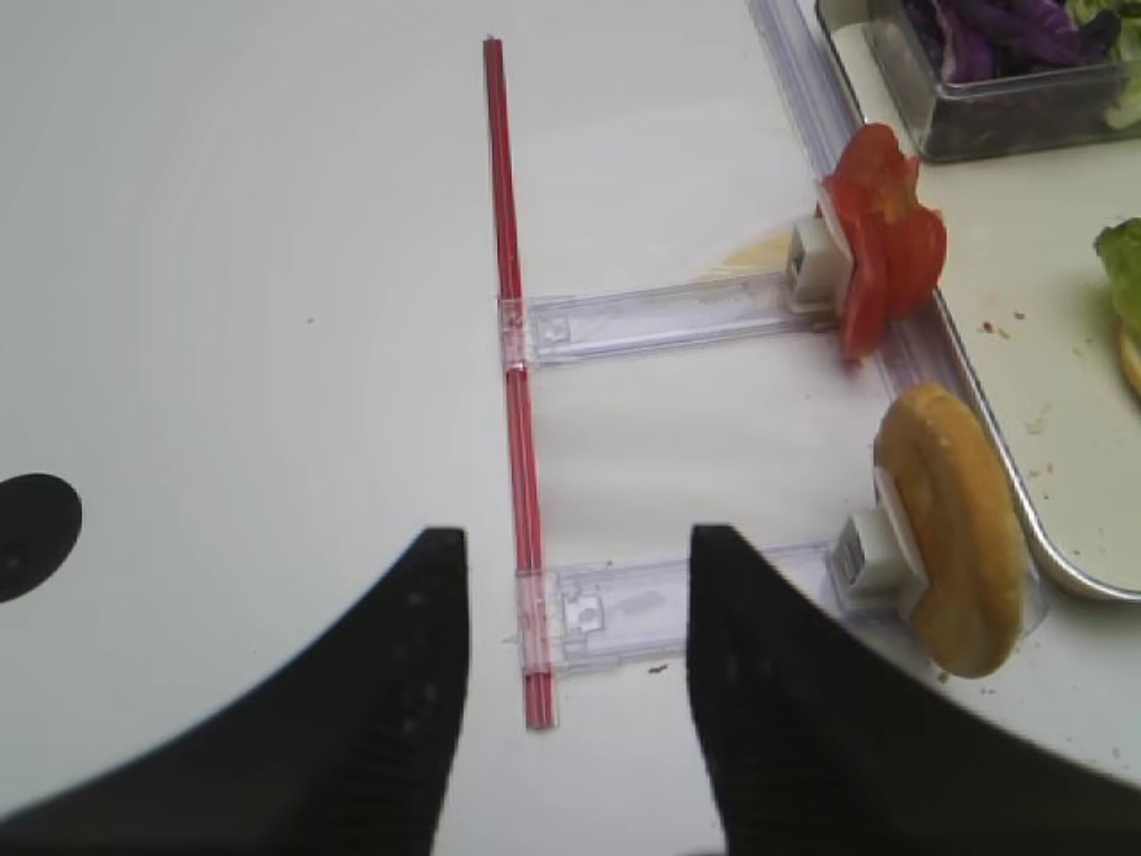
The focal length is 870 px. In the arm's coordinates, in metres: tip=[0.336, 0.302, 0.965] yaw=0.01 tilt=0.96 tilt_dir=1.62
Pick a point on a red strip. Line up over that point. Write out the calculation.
Red strip: at (525, 482)
Going straight down, the gripper lands at: (606, 814)
Offset right in the image ~ -0.030 m
Offset up in the image ~ 0.126 m
Image right, in the arm's axes = (cos(yaw), sin(yaw)) = (cos(0.01), sin(0.01)) = (1.000, 0.010)
Image up, in the arm's axes = (-sin(yaw), cos(yaw)) = (-0.010, 1.000)
Move = offset right * image right + offset up * image up = -0.030 * (1.000, 0.010) + 0.126 * (-0.010, 1.000) = (-0.031, 0.126) m
New position = tip + move = (0.336, 0.302) + (-0.031, 0.126) = (0.305, 0.428) m
Distance to move = sqrt((-0.031)**2 + 0.126**2) = 0.130 m
Lined up to begin with (within 0.02 m)? 0.130 >= 0.02, so no
